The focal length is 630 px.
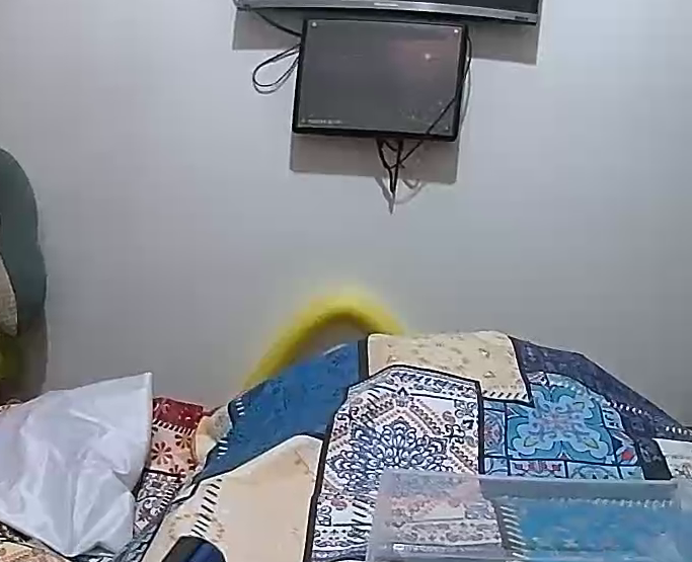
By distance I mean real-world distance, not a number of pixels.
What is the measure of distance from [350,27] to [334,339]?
0.778 meters

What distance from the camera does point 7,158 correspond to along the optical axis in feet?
5.213

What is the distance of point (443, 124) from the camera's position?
4.652 feet

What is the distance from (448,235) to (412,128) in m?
0.292

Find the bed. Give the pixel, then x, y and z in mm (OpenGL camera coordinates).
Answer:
(428, 420), at (90, -156, -682)

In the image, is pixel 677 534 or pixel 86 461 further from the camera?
pixel 86 461

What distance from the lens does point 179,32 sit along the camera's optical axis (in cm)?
152.8

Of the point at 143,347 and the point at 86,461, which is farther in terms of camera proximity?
the point at 143,347

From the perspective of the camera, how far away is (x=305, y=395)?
796mm

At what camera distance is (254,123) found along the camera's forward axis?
1549 millimetres

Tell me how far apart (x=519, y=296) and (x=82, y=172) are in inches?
48.76

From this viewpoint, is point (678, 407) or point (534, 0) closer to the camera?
point (534, 0)

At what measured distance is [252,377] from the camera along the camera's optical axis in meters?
1.672

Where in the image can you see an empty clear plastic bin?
(549, 552)

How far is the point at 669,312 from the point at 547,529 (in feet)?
4.049

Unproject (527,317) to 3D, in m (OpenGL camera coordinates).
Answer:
(0.468, -0.091, -1.564)

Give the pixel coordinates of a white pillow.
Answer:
(53, 461)

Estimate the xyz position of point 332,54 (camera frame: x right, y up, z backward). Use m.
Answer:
(-0.050, 0.535, -1.413)

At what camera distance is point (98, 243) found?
5.415 feet

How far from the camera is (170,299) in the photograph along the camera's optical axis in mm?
1657
